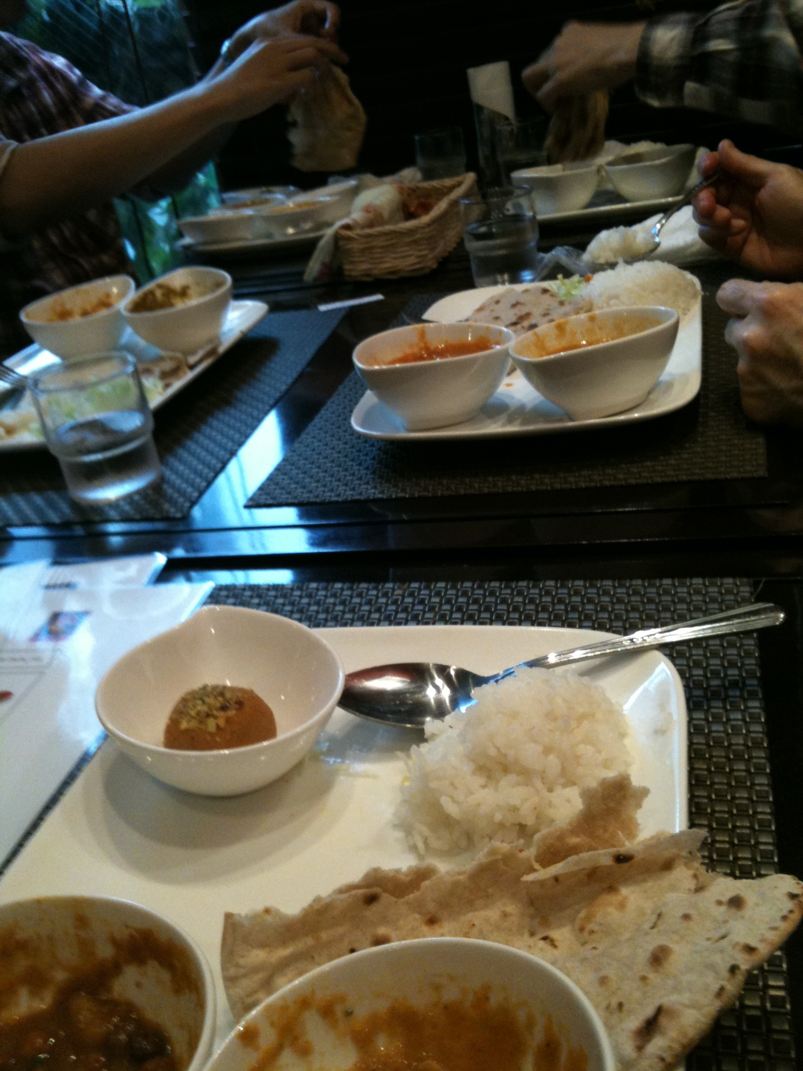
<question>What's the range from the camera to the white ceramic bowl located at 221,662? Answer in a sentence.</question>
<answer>The z-distance from the camera to the white ceramic bowl located at 221,662 is 70.4 cm.</answer>
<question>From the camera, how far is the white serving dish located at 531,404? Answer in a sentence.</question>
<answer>From the lens, the white serving dish located at 531,404 is about 92.0 cm away.</answer>
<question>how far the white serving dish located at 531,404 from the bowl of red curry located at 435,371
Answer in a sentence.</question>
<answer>A string stretched from the white serving dish located at 531,404 to the bowl of red curry located at 435,371 would measure 8.1 cm.</answer>
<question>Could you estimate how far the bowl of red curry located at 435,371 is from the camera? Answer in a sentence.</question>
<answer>Relative to the camera, the bowl of red curry located at 435,371 sits at a depth of 87.9 cm.</answer>
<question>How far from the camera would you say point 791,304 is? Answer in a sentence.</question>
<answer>The range from the camera to point 791,304 is 82.6 cm.</answer>
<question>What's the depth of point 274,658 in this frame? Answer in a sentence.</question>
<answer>Point 274,658 lies at roughly 69.6 cm from the camera.</answer>
